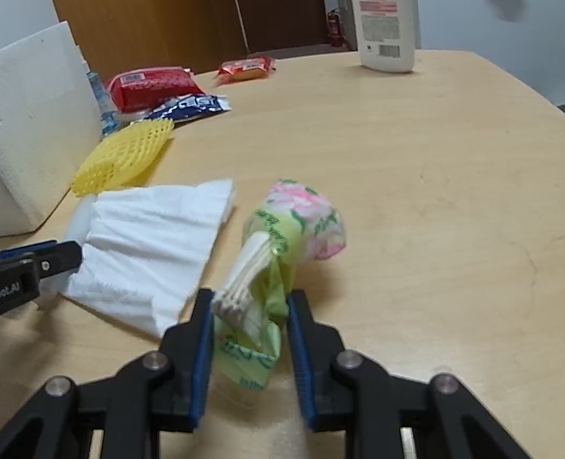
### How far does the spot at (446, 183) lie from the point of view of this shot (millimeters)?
203 millimeters.

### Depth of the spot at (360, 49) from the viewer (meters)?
0.384 meters.

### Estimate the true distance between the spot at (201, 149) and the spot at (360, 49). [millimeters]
265 millimeters.

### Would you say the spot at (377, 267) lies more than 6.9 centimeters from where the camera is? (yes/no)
Yes.

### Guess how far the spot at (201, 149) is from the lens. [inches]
11.3 inches.

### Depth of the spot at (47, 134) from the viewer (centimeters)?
24.5 centimeters.

